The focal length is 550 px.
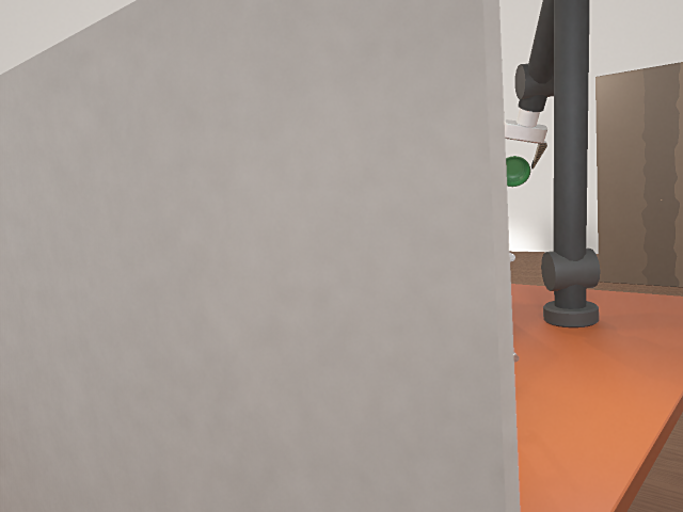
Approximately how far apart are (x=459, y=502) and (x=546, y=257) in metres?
0.90

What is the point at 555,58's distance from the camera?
1077 millimetres

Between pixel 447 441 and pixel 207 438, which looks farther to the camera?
pixel 207 438

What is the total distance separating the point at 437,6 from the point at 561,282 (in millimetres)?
938

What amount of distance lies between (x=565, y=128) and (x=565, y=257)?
0.26m

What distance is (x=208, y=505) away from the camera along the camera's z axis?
0.59 metres

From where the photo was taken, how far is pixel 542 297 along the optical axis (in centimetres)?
141.3

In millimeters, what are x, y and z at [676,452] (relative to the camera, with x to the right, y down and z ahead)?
(1067, 628, 1758)

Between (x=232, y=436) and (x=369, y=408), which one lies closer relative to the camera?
(x=369, y=408)

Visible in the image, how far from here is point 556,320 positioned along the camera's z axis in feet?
3.80

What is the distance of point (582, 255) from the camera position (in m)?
1.14

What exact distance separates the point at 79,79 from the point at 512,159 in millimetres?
1165

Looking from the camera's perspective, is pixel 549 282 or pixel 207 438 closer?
pixel 207 438

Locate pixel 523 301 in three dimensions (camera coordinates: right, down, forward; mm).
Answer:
(458, 114, 1388)

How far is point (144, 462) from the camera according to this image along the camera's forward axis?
2.228 feet

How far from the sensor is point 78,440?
817 mm

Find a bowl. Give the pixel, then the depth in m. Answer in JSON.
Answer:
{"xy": [517, 171], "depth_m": 1.517}

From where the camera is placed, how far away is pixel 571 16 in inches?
40.72
